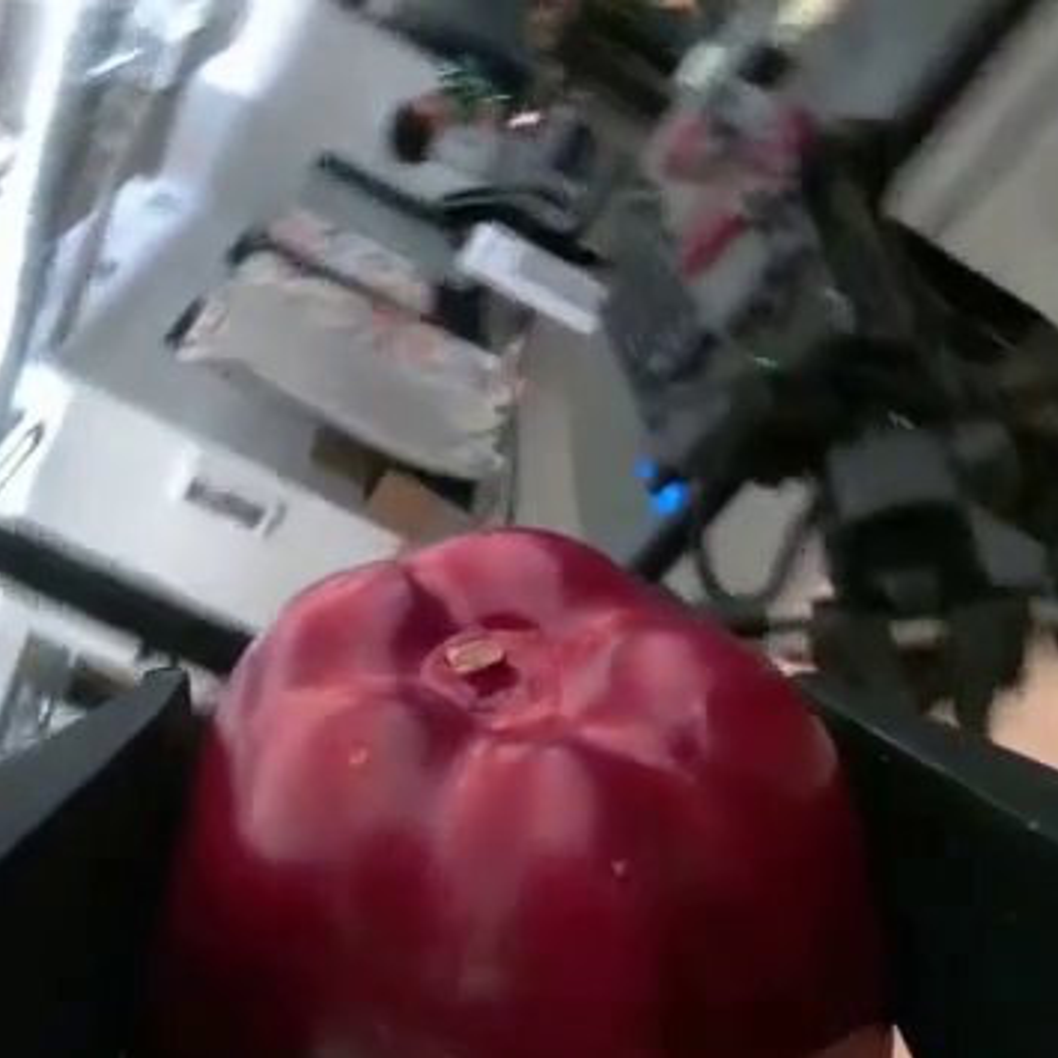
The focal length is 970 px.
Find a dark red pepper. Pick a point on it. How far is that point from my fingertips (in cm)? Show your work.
Where the fingertips would meet: pixel (505, 706), depth ≈ 10.9 cm
Dark red pepper: pixel (508, 806), depth ≈ 7.3 cm
Forward = object depth - fingertip depth = 7.3 - 10.9 = -3.6 cm
Right of the fingertips ≈ -0.3 cm
Down from the fingertips ≈ 0.1 cm
Distance = sqrt(forward^2 + right^2 + down^2) = sqrt((-3.6)^2 + (-0.3)^2 + 0.1^2) = 3.6 cm
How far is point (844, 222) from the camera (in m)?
0.621
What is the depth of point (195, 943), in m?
0.079
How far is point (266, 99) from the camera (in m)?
4.503
